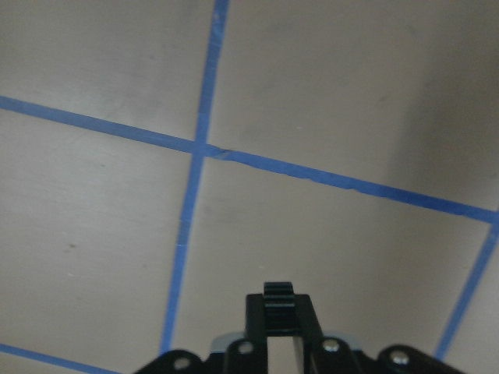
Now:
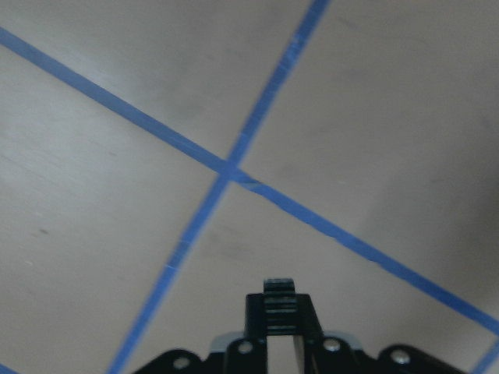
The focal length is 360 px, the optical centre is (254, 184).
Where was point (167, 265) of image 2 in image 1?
[177, 244]
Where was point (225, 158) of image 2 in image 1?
[193, 139]
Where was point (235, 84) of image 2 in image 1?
[179, 73]
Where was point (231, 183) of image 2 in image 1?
[206, 158]
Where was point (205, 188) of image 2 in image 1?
[185, 169]
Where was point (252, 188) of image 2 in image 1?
[224, 158]
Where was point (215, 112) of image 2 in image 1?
[171, 103]
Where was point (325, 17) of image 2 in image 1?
out of view
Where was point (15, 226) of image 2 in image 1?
[49, 248]
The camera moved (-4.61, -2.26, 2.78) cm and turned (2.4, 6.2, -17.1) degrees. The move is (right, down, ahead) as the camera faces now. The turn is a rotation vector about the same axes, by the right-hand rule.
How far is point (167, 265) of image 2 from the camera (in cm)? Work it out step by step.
Same point in image 1: (177, 244)
Lens distortion: small
With the camera's turn undone = (177, 244) rotated by (-2.4, -6.2, 17.1) degrees = (118, 229)
Disparity in x = 118 - 167 = -49 px
Pixels from centre = 118 - 254 = -136 px
Depth = (focal length * move right - pixels from centre * move ahead) / disparity = (360 * (-4.61) - (-136) * 2.78) / (-49) = (-1659.6 - (-378.08)) / (-49) = -1281.52 / (-49) = 26.2 cm
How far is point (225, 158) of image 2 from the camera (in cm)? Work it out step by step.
Same point in image 1: (193, 139)
Lens distortion: small
With the camera's turn undone = (193, 139) rotated by (-2.4, -6.2, 17.1) degrees = (167, 131)
Disparity in x = 167 - 225 = -58 px
Pixels from centre = 167 - 254 = -87 px
Depth = (focal length * move right - pixels from centre * move ahead) / disparity = (360 * (-4.61) - (-87) * 2.78) / (-58) = (-1659.6 - (-241.86)) / (-58) = -1417.74 / (-58) = 24.4 cm
